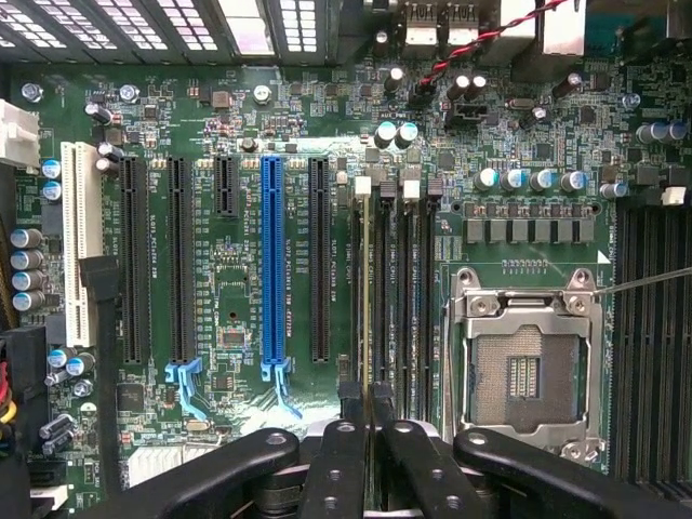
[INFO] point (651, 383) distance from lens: 20.2 cm
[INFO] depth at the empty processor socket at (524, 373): 19.9 cm
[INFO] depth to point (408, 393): 19.7 cm
